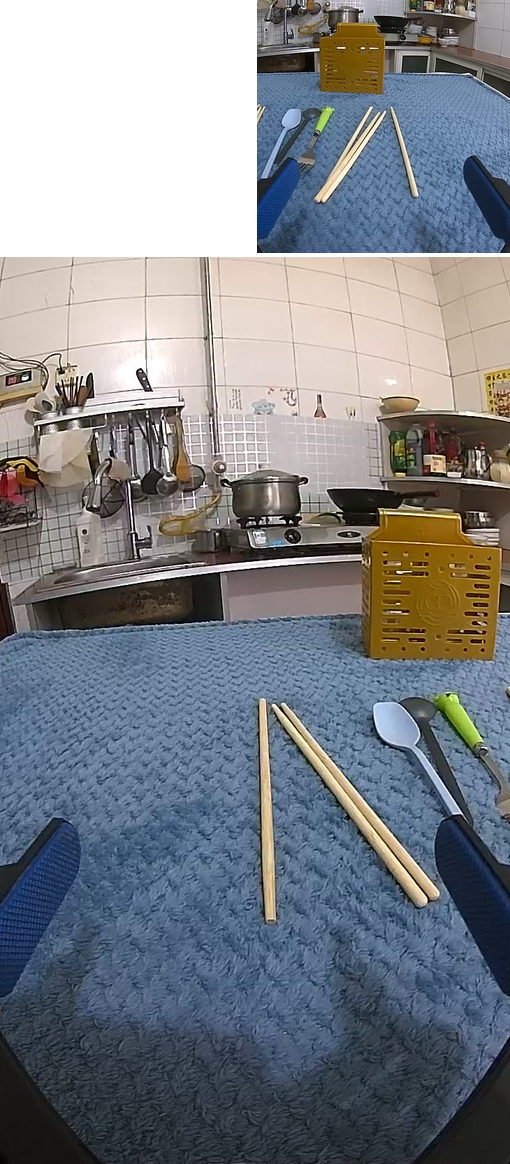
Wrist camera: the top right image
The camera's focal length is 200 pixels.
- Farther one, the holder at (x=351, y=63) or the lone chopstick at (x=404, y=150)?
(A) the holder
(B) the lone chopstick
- A
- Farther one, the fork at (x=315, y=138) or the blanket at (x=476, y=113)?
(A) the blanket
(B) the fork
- A
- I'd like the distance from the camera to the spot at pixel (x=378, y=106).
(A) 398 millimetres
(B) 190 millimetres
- A
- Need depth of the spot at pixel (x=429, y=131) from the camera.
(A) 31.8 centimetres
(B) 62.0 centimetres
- A
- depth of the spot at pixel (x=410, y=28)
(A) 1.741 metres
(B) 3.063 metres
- A
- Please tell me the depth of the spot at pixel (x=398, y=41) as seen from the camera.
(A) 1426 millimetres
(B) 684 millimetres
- A
